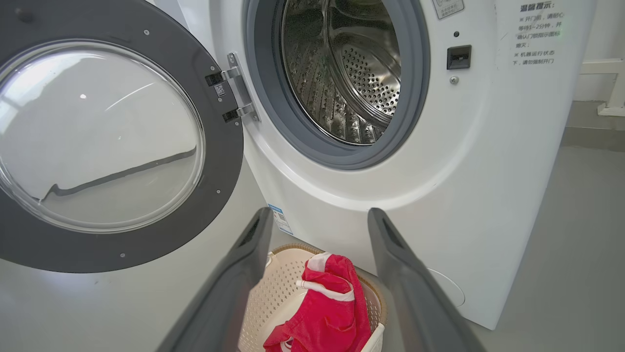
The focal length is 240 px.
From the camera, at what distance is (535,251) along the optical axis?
20.55 inches

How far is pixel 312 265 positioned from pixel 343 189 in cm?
15.6

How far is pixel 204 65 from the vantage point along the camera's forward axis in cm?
44.9

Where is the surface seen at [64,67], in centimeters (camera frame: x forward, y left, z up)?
(35.4, 38.5, 16.6)

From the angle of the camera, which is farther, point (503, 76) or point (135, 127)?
point (135, 127)

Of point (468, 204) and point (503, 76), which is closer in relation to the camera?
point (503, 76)

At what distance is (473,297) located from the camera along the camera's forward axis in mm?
387

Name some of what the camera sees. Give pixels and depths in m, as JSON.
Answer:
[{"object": "clothes", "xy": [327, 313], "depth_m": 0.409}, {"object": "drum", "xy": [351, 73], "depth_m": 0.670}]

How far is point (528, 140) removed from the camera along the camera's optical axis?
226mm

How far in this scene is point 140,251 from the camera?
1.637 feet

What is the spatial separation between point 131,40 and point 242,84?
0.642 feet

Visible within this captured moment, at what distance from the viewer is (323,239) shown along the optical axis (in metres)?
0.621

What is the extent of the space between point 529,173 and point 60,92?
65.2 centimetres

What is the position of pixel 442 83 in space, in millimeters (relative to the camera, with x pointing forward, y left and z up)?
(267, -148, 101)

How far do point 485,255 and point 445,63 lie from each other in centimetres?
26.4

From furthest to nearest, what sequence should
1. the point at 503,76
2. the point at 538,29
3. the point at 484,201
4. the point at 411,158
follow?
the point at 411,158 → the point at 484,201 → the point at 503,76 → the point at 538,29

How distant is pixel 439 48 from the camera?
25.1cm

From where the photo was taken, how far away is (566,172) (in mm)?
686
